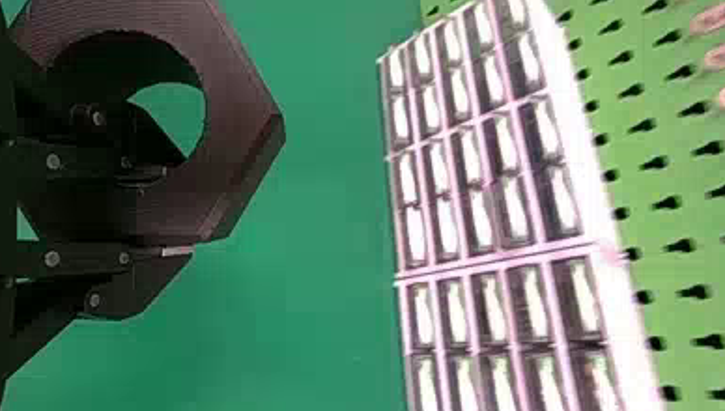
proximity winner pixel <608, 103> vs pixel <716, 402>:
pixel <716, 402>
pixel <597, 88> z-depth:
53.4 centimeters
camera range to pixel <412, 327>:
46.4 centimeters
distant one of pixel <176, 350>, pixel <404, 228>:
pixel <404, 228>
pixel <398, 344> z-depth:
46.9 centimeters
